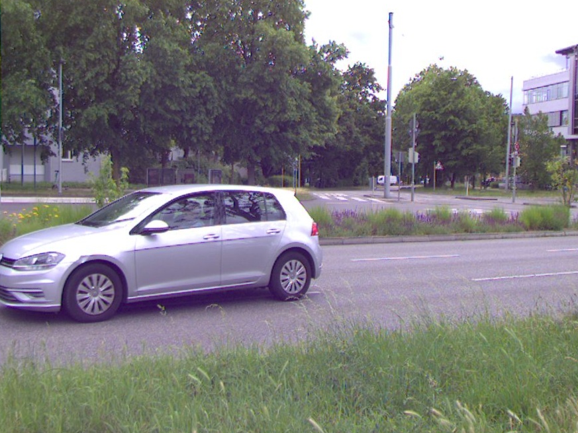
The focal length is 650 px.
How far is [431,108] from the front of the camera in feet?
206

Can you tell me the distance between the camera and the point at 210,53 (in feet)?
109

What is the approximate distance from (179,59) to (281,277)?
24177 millimetres

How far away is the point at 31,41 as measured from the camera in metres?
29.3

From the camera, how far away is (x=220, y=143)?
39.2m

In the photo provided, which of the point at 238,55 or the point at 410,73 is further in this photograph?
the point at 410,73

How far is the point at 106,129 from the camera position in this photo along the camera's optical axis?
32.8m

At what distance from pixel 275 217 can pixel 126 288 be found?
2156 millimetres

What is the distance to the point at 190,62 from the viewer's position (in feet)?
111

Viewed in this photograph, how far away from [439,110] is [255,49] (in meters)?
34.7

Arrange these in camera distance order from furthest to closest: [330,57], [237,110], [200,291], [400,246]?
[237,110] > [330,57] > [400,246] > [200,291]

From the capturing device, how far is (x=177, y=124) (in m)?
33.3

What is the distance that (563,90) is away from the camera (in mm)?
72830

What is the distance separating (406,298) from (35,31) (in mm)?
26167

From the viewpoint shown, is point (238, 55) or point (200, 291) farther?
point (238, 55)

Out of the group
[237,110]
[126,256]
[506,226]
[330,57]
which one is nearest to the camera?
[126,256]

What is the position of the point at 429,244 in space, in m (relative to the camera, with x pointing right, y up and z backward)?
(3.29, -0.64, -15.68)

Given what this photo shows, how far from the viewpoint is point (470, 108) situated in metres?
64.1

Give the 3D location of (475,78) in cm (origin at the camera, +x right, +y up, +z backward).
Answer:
(2078, 1498, -7403)

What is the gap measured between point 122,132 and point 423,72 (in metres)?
45.0

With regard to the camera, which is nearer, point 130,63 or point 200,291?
point 200,291

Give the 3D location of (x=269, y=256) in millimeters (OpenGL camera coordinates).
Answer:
(-248, -476, -8212)

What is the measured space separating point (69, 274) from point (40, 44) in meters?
25.3
